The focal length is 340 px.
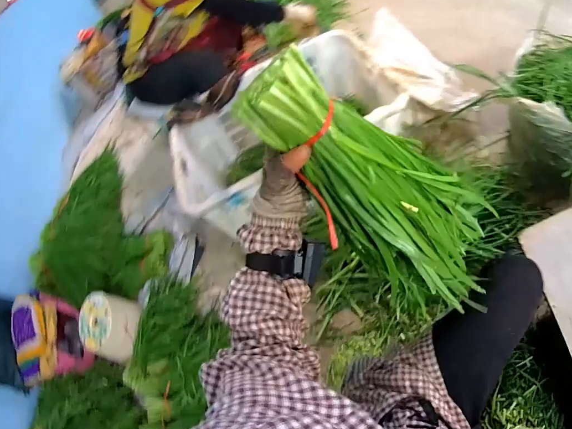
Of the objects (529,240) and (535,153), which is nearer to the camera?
(529,240)

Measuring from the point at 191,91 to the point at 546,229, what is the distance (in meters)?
1.10

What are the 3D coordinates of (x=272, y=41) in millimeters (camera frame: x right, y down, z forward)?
(-82, -695, 1252)

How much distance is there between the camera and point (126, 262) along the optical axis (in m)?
1.25

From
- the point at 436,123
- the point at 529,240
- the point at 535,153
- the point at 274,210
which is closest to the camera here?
the point at 274,210

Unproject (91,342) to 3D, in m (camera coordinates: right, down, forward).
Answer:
(-0.717, 0.443, 1.006)

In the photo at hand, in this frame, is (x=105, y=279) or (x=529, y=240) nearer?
(x=529, y=240)

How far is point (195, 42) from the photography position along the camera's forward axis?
111.5 cm

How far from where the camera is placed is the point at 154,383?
0.99m

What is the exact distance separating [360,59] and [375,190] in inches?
32.27

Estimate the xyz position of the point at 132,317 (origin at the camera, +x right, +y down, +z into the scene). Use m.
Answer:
(-0.576, 0.368, 1.111)

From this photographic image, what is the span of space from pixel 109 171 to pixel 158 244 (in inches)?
28.44

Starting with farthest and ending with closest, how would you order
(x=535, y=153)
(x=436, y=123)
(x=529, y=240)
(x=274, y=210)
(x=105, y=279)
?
1. (x=105, y=279)
2. (x=436, y=123)
3. (x=535, y=153)
4. (x=529, y=240)
5. (x=274, y=210)

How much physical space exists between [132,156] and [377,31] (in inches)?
53.37

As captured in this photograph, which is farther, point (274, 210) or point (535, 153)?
point (535, 153)

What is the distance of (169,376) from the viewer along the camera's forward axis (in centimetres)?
96.0

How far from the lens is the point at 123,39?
1122 mm

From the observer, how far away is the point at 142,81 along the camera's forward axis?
1233 millimetres

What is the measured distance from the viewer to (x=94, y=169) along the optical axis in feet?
5.34

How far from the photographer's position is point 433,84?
1.03 metres

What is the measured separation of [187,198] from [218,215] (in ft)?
0.32

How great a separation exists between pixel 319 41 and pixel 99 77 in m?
1.96

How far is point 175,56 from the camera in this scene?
3.472ft
